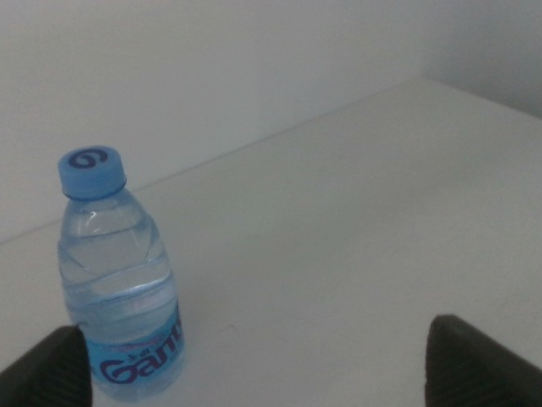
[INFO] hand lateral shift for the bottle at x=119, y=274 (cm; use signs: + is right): -7
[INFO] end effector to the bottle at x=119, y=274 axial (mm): 159
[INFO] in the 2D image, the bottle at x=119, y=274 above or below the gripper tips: above
